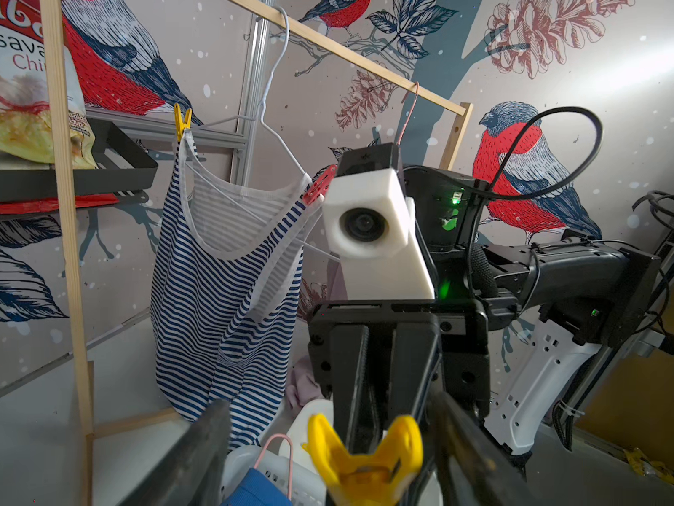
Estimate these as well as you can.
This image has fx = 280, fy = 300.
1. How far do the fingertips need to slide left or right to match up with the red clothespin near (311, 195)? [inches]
0.6 in left.
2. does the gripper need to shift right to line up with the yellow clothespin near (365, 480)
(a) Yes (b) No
a
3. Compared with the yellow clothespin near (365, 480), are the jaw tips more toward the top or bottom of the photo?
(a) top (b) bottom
a
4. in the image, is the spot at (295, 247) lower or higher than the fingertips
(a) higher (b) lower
a
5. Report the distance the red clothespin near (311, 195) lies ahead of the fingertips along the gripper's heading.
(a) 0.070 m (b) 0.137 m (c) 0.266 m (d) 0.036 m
c
